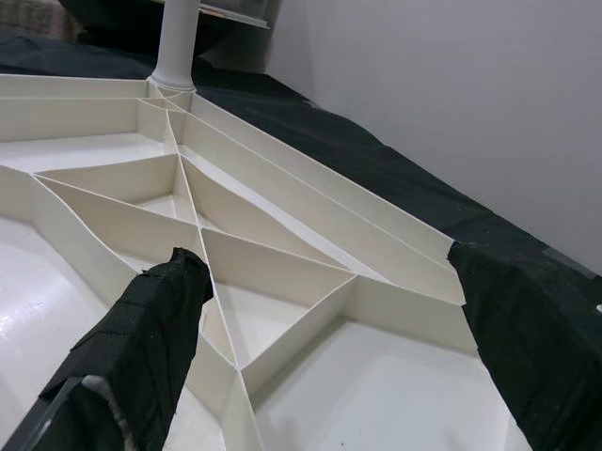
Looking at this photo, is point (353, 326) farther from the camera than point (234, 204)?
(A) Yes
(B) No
(B) No
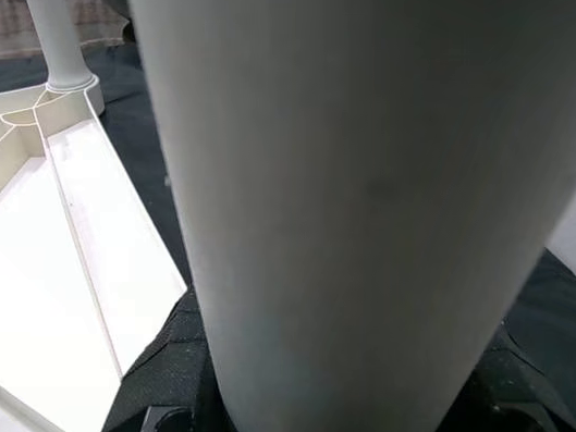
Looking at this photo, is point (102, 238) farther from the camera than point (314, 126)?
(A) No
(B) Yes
(B) Yes
